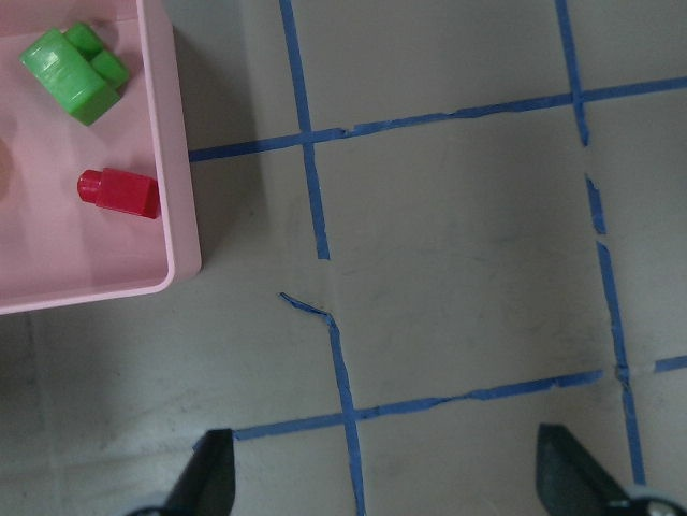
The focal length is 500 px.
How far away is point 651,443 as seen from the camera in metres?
0.426

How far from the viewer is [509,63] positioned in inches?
17.01

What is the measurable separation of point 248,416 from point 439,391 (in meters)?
0.163

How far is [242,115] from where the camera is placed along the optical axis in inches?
16.77

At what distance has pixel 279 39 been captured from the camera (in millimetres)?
428

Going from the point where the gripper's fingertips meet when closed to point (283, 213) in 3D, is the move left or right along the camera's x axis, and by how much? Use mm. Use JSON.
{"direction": "left", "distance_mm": 64}

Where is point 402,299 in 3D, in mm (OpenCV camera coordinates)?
(48, 35, 425)

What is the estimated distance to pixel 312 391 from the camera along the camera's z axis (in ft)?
1.383

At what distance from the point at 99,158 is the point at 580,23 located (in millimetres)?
430

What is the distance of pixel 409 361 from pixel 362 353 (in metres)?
0.041

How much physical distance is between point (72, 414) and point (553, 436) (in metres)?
0.409

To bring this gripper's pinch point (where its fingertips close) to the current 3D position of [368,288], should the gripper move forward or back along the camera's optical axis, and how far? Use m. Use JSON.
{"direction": "forward", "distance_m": 0.264}

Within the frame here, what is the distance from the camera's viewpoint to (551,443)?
0.444 ft

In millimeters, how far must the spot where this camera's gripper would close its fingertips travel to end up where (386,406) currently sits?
272

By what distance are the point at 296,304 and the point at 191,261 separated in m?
0.094

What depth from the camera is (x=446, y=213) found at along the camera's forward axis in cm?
42.7

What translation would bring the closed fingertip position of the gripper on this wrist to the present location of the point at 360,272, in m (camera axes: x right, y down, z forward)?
(0.000, -0.045, 0.264)

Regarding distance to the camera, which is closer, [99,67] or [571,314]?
[99,67]

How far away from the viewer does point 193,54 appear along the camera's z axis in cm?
42.7

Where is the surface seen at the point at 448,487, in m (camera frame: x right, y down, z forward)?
(0.087, 0.194, 0.422)

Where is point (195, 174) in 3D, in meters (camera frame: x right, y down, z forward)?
(-0.127, -0.071, 0.424)

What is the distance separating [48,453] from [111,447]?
0.172ft

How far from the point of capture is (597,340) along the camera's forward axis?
42.8cm
